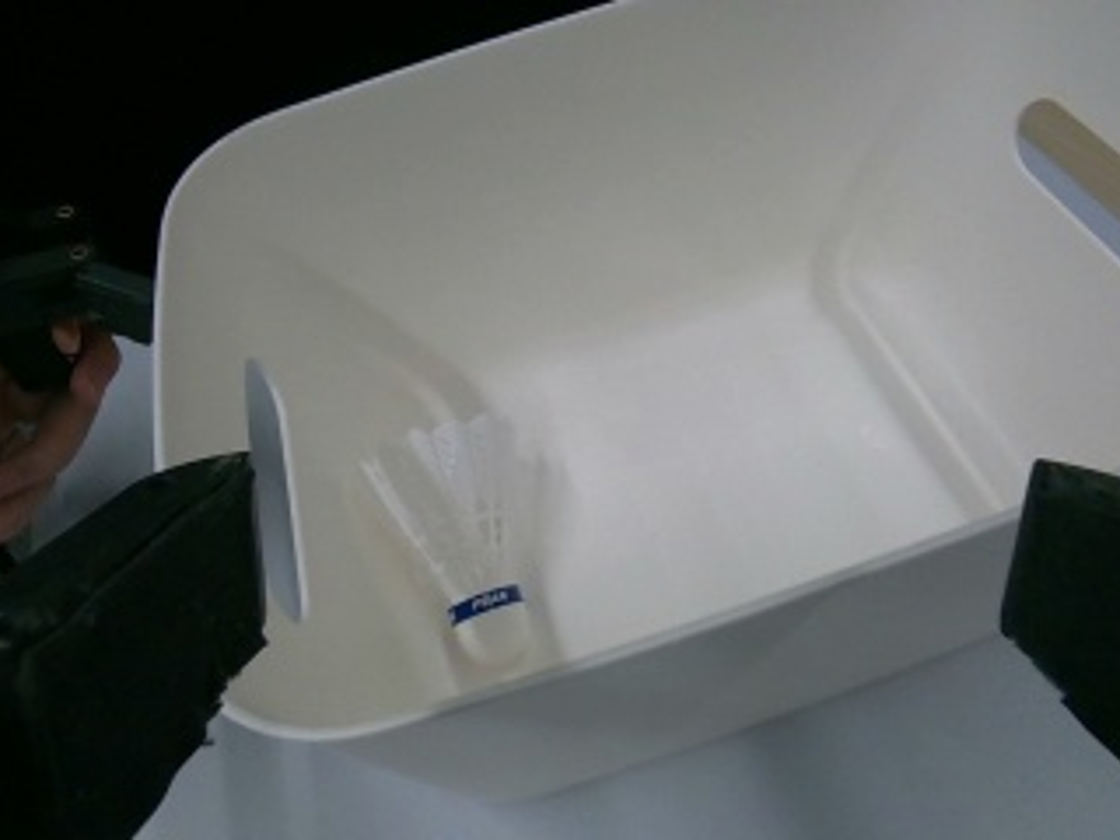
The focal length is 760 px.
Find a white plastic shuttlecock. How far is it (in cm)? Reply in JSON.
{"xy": [449, 477], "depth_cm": 30.3}
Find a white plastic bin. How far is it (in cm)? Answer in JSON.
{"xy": [694, 232], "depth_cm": 31.0}
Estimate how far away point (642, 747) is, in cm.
21.4
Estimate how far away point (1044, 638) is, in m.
0.078
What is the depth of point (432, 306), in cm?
29.1
